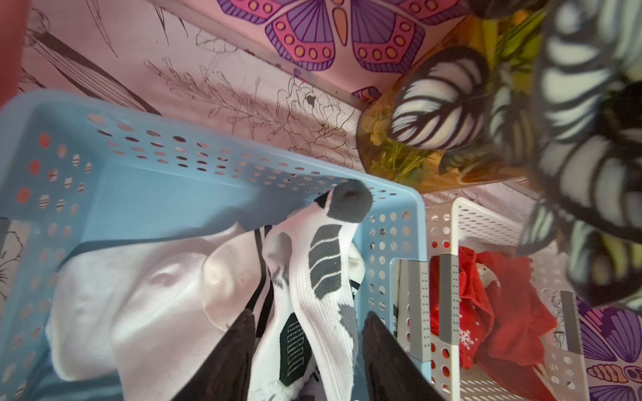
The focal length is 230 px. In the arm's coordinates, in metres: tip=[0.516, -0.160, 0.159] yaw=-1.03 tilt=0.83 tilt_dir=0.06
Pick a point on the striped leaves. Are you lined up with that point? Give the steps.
Striped leaves: at (573, 139)
Where the gripper would land, going straight down: (258, 295)
Error right in the image ~ 0.075 m
Error up in the image ~ 0.066 m
Image right, in the arm's axes = (cos(yaw), sin(yaw)) = (cos(-1.03), sin(-1.03)) = (0.515, -0.857)
Image up, in the arm's axes = (-sin(yaw), cos(yaw)) = (0.857, 0.515)
Move = error right * image right + error up * image up = 0.075 * (0.515, -0.857) + 0.066 * (0.857, 0.515) = (0.095, -0.030) m
Goal = tip + move = (0.516, -0.160) + (0.095, -0.030) = (0.611, -0.190) m
Length of the move = sqrt(0.095**2 + (-0.030)**2) = 0.100 m
Lined up (within 0.02 m)? 0.100 >= 0.02, so no
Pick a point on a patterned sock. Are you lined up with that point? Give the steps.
Patterned sock: at (323, 278)
Where the gripper would land, going straight down: (258, 295)
Error right in the image ~ 0.046 m
Error up in the image ~ 0.011 m
Image right, in the arm's axes = (cos(yaw), sin(yaw)) = (cos(-1.03), sin(-1.03)) = (0.515, -0.857)
Image up, in the arm's axes = (-sin(yaw), cos(yaw)) = (0.857, 0.515)
Move = error right * image right + error up * image up = 0.046 * (0.515, -0.857) + 0.011 * (0.857, 0.515) = (0.033, -0.034) m
Goal = tip + move = (0.516, -0.160) + (0.033, -0.034) = (0.549, -0.194) m
Length of the move = sqrt(0.033**2 + (-0.034)**2) = 0.047 m
Lined up (within 0.02 m)? 0.047 >= 0.02, so no
